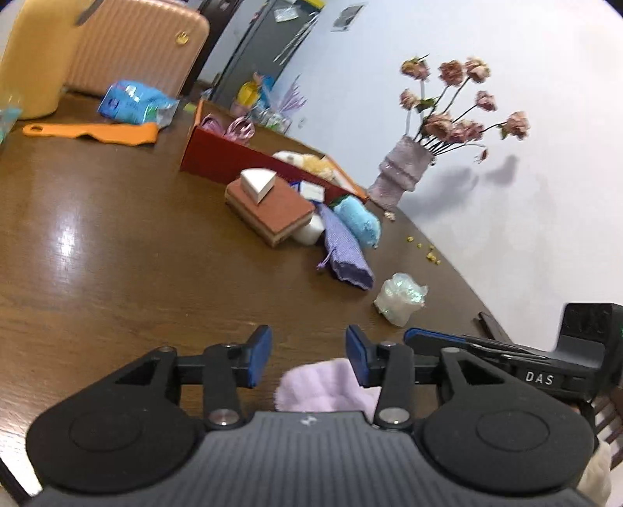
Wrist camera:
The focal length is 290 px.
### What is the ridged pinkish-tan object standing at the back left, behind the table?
It looks like a hard-shell suitcase.

### What's the distance between the brown worktop at (117,249) and pixel (246,217), in inches?
6.8

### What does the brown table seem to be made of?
It seems to be made of wood with a glossy finish.

### Tell me the distance from the viewpoint to the brown worktop at (117,249). [inches]
8.3

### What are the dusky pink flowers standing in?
A ridged, pale pinkish vase

